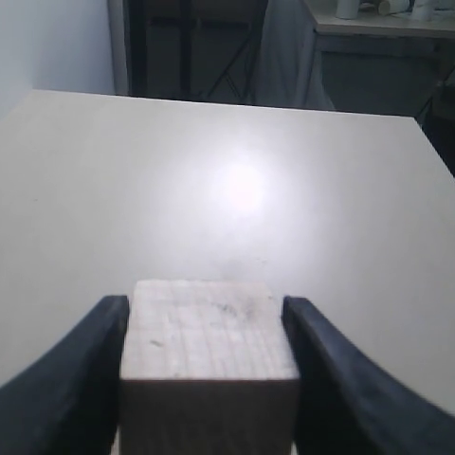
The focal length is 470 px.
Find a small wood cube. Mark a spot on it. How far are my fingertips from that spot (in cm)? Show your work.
Where the fingertips would meet: at (211, 330), depth ~ 12.0 cm
Small wood cube: at (209, 376), depth ~ 8.4 cm
Ahead = object depth - fingertip depth = 8.4 - 12.0 = -3.6 cm
Right of the fingertips ~ -0.1 cm
Down from the fingertips ~ -0.1 cm
Straight-line distance = sqrt(ahead**2 + right**2 + down**2) = sqrt((-3.6)**2 + (-0.1)**2 + (-0.1)**2) = 3.6 cm
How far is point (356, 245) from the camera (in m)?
0.531
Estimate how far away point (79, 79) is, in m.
1.128
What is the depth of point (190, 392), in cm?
7.4
